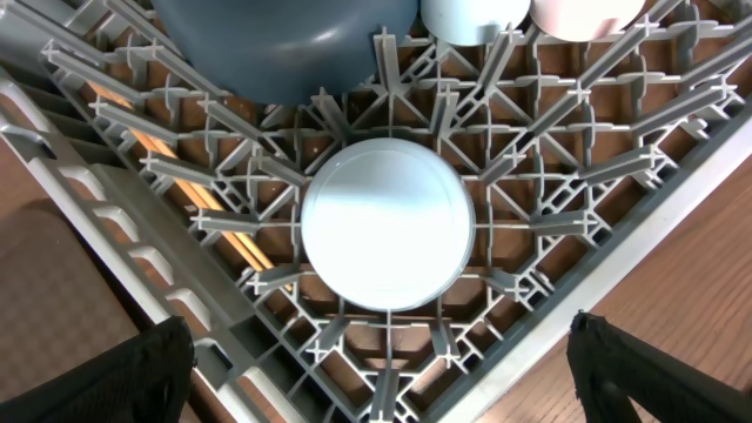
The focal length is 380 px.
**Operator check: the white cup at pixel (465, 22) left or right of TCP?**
Right

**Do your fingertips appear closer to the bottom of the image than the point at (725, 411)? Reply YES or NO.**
NO

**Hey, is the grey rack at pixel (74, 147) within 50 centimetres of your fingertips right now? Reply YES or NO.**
YES

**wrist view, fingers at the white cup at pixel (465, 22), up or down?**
Up

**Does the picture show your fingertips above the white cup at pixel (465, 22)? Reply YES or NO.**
NO

